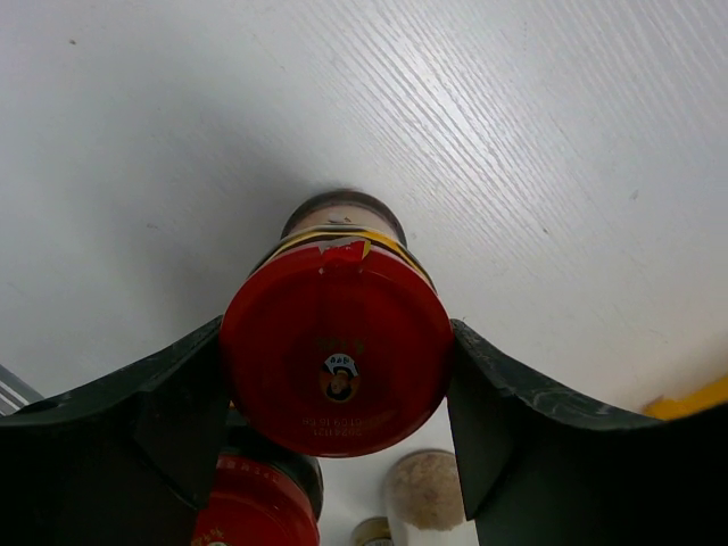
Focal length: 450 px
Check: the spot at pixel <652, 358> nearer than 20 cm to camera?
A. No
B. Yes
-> A
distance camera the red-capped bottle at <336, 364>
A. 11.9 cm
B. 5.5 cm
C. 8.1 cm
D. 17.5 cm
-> A
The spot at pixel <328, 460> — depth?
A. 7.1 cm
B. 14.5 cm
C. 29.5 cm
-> C
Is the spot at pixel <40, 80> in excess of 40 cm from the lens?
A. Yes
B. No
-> B
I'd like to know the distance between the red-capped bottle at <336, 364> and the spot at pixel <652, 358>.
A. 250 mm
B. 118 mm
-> A
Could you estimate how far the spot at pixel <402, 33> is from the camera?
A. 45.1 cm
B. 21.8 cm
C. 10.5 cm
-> B
